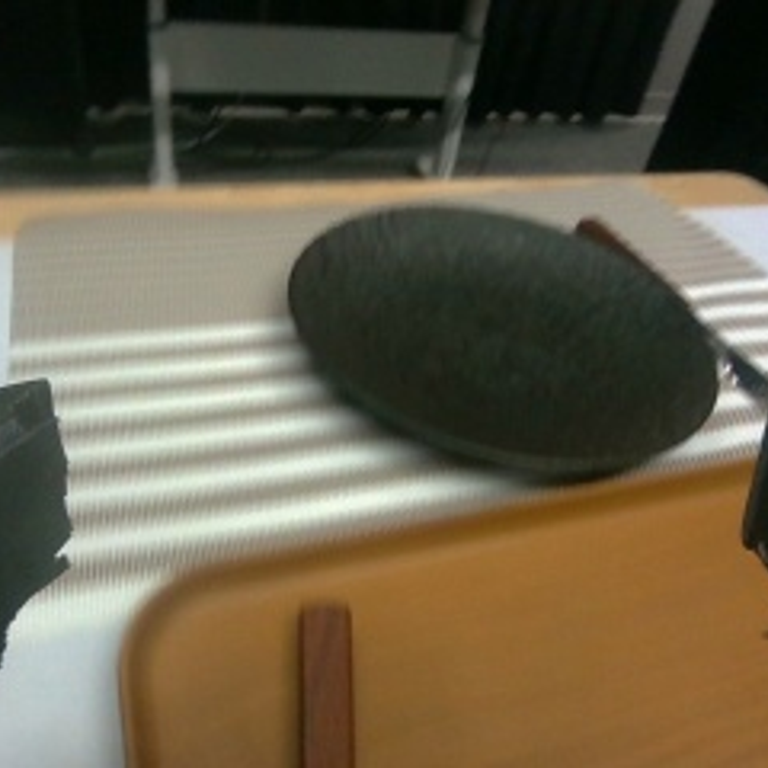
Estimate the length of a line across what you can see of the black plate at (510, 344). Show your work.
True size ≈ 20.2 cm
Opposite edges: (288, 285), (714, 392)
Size in pixels = √((714 − 288)² + (392 − 285)²) = 439 px
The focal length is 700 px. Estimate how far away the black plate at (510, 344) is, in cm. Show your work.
Depth = focal length × true size / size in pixels = 700 × 20.2 / 439 = 32.2 cm
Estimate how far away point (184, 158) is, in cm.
194.6
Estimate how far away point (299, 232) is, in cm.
42.6
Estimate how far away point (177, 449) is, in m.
0.280
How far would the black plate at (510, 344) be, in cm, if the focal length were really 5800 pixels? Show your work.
Depth = focal length × true size / size in pixels = 5800 × 20.2 / 439 = 266.9 cm
